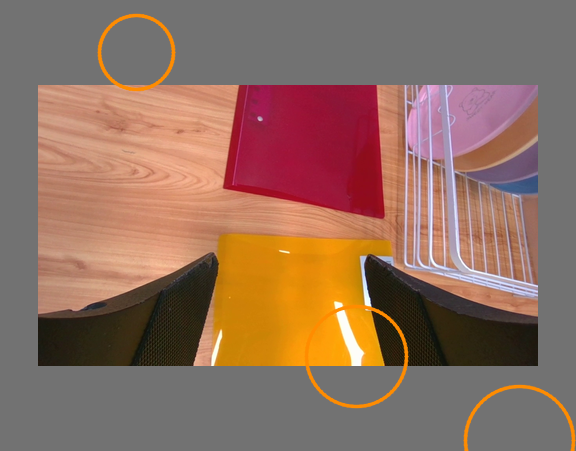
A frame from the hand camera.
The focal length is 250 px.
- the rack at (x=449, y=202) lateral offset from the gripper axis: 184mm right
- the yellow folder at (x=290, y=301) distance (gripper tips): 174mm
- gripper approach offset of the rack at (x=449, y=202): 132mm
